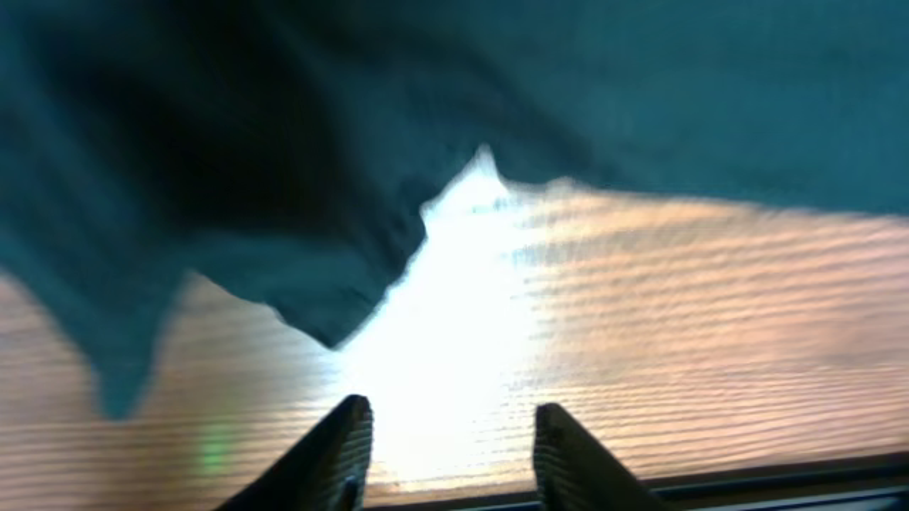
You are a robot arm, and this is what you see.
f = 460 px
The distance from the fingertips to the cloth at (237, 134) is 0.093 m.
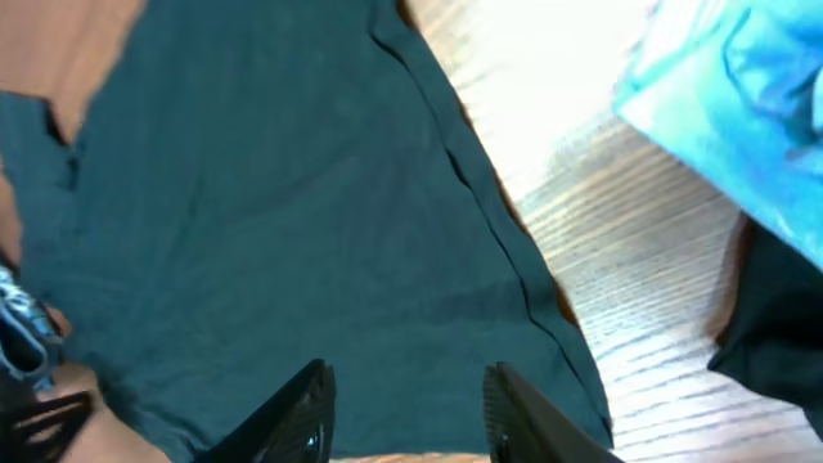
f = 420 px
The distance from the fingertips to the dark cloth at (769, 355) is 0.167 m.
